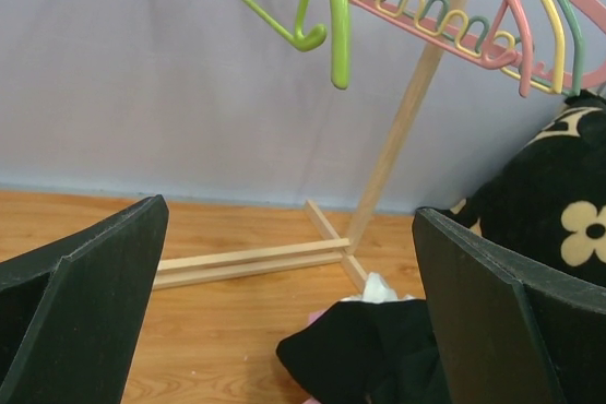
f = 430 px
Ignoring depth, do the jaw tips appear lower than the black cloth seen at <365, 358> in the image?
No
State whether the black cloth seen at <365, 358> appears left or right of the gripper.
Right
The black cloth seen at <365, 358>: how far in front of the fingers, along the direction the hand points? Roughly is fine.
~0.03m
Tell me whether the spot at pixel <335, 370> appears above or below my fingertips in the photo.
Below
